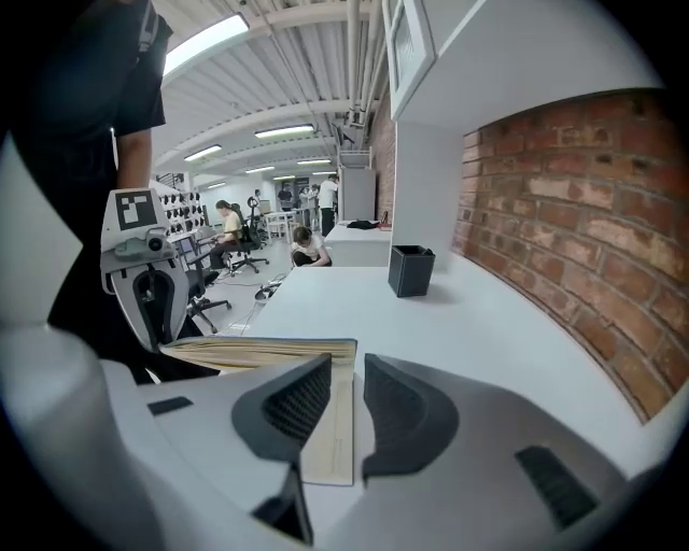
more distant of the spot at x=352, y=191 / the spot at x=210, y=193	the spot at x=210, y=193
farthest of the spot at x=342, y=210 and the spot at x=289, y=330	the spot at x=342, y=210
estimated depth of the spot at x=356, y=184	7.9 feet
